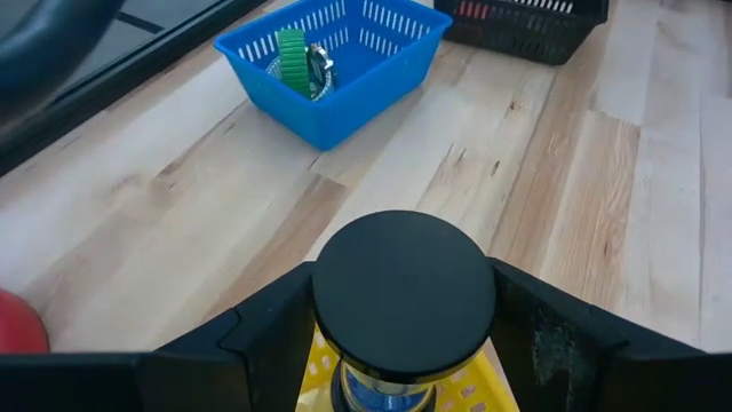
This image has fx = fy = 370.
1. The yellow basket at (475,383) is how far from the camera? Report lengths in cm.
Around 14.3 cm
2. Tell me how far into the scene the round black cap at (403,285) sits, measured from the camera. Report lengths in cm.
Around 8.9 cm
3. Which one is less deep in the scene, point (685,28) or point (544,17)?
Point (544,17)
4. Does the camera see point (697,26) at a greater distance than point (630,306)? True or false?
True
